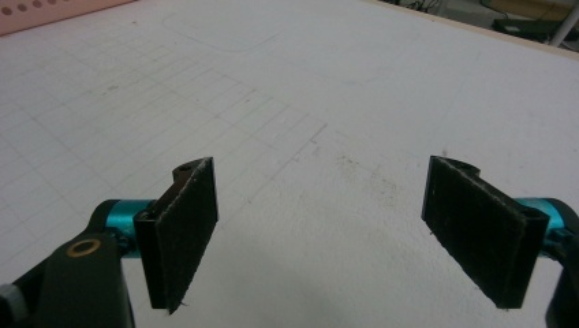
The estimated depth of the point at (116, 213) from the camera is 0.075 m.
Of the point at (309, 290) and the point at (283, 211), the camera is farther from the point at (283, 211).
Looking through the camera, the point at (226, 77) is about 0.288 m away.
